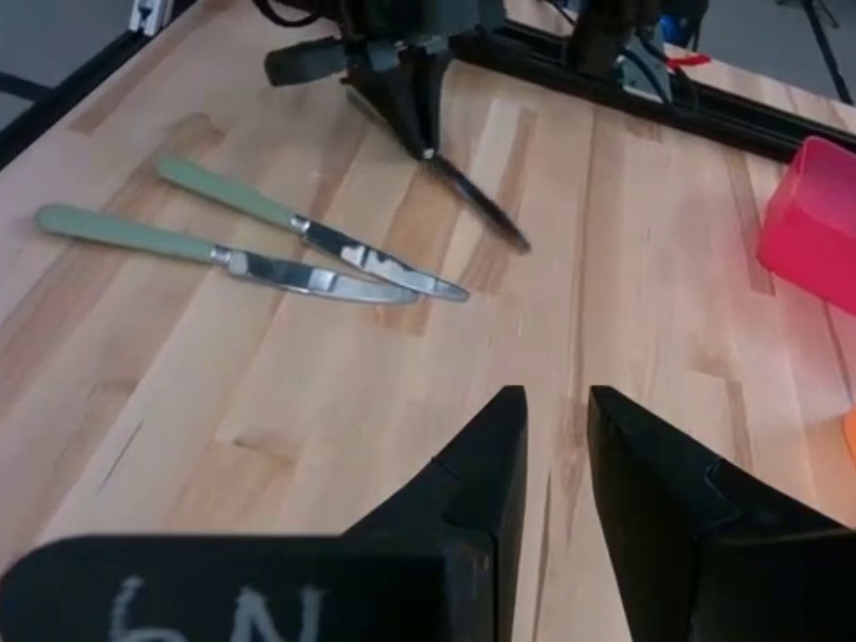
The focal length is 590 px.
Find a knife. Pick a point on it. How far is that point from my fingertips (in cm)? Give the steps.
Where the fingertips would meet: pixel (570, 420), depth ≈ 10.9 cm
Knife: pixel (66, 222), depth ≈ 33.8 cm
Forward = object depth - fingertip depth = 33.8 - 10.9 = 22.9 cm
Right of the fingertips ≈ -27.1 cm
Down from the fingertips ≈ -7.6 cm
Straight-line distance = √(forward² + right² + down²) = √(22.9² + (-27.1)² + (-7.6)²) = 36.3 cm
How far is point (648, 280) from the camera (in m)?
0.444
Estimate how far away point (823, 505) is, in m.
0.362
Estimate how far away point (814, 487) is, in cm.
36.9
